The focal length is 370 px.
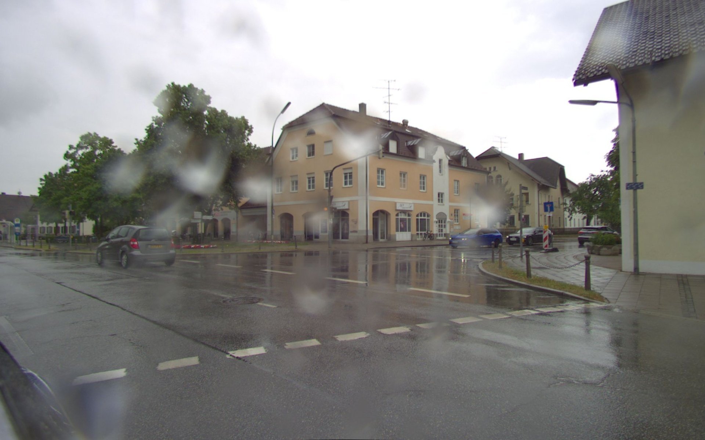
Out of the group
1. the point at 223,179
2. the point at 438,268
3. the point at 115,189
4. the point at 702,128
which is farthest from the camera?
the point at 115,189

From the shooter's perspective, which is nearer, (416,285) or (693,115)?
(693,115)

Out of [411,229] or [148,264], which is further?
[411,229]

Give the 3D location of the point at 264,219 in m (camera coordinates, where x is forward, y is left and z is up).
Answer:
(44.40, 10.06, -0.13)

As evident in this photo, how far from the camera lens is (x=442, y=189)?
38848mm

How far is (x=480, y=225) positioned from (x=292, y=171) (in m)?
23.2

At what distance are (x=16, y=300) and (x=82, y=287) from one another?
1.75 metres

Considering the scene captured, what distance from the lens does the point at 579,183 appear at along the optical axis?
61361mm

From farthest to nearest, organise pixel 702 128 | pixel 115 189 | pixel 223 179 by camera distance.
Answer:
pixel 115 189
pixel 223 179
pixel 702 128

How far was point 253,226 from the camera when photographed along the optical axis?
5055 cm

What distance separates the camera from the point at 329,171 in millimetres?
33778

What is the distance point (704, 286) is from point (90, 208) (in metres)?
52.3

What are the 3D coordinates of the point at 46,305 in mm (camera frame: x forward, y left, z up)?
(6922, 5689, -1593)

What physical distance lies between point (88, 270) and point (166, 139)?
20370 mm

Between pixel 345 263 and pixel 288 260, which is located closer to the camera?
pixel 345 263

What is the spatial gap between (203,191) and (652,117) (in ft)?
89.4

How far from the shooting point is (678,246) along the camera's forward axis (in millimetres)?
10648

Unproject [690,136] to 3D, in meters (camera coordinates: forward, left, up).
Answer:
(10.54, -9.86, 2.30)

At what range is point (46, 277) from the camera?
1133 centimetres

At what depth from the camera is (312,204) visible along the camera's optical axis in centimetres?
3503

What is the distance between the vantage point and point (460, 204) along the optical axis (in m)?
41.0

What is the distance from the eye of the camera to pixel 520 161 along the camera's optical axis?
66202mm

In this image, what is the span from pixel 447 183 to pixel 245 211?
2290cm
